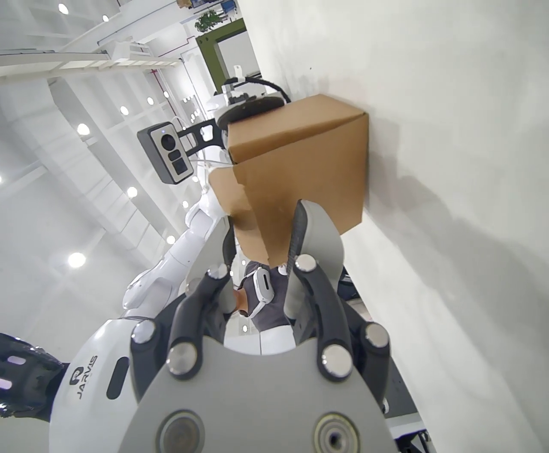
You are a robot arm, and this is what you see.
<question>Tell me the distance between the camera and the surface at <136, 156>. [centimetres] Just the number.</question>
<answer>520.7</answer>
<question>The surface at <151, 197> is it farther from camera than the surface at <472, 156>?</question>
<answer>yes</answer>
<question>What's the distance to the surface at <340, 82> from the camera position, in centimetres? Just the number.</question>
<answer>12.2</answer>
<question>Between the surface at <143, 299> and the surface at <422, 176>, what's closest to the camera?</question>
<answer>surface at <422, 176></answer>
<question>How far away from the viewer does the surface at <338, 16> sit, in centimetres? Just the number.</question>
<answer>9.6</answer>
